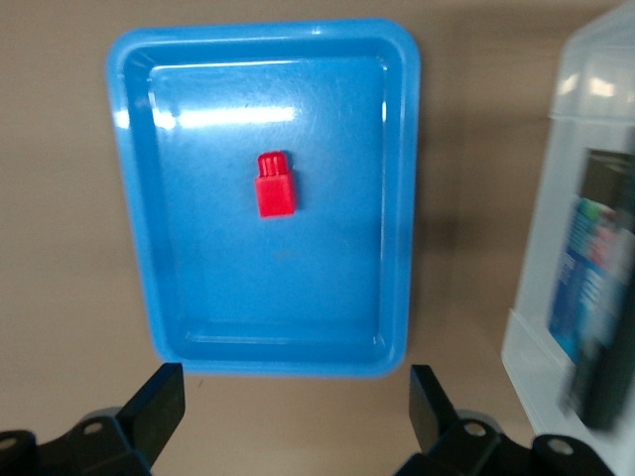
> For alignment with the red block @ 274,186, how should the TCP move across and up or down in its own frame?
2.9 centimetres to the left, 9.5 centimetres up
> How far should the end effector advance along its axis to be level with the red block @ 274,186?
17.3 centimetres
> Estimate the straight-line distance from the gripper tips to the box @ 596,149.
26.7 centimetres
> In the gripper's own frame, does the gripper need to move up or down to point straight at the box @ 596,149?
up
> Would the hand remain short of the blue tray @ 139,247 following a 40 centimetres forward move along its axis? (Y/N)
N
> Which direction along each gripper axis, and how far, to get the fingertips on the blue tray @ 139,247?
16.4 centimetres to the left, 3.9 centimetres up, 20.7 centimetres forward
